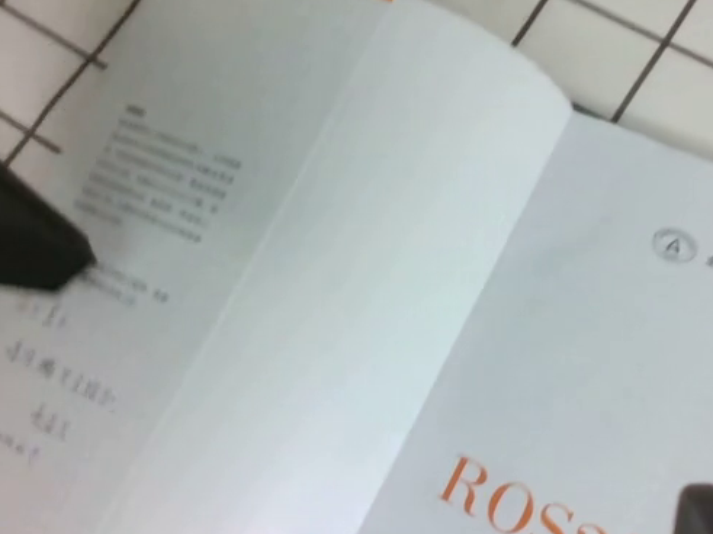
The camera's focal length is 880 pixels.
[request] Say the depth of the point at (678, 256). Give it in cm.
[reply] 31.0 centimetres
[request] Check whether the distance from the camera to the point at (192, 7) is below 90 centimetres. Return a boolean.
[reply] true
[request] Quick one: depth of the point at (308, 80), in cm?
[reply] 34.3 centimetres
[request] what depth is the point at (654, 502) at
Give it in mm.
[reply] 285 millimetres
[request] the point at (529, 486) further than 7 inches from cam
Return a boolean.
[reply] true
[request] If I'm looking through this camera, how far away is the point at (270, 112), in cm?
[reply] 34.1 centimetres
